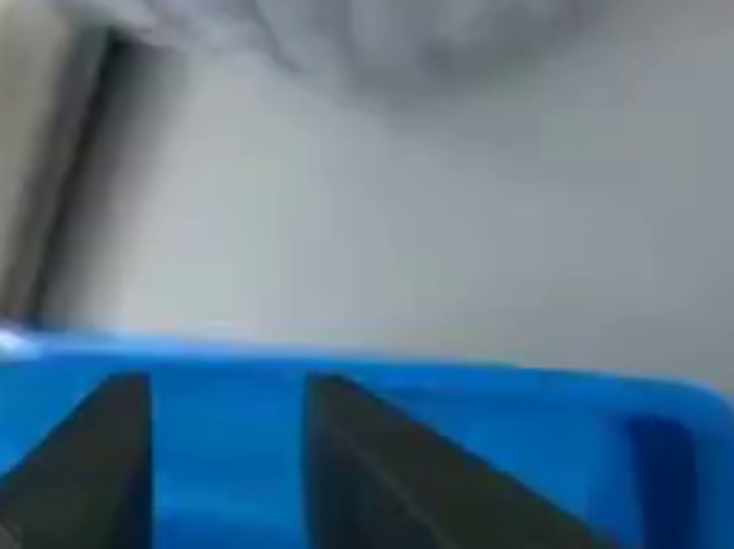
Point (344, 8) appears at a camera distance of 21.1 centimetres.
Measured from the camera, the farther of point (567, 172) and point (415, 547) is point (567, 172).
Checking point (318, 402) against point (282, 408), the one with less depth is point (318, 402).
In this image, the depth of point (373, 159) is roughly 29.1 centimetres.
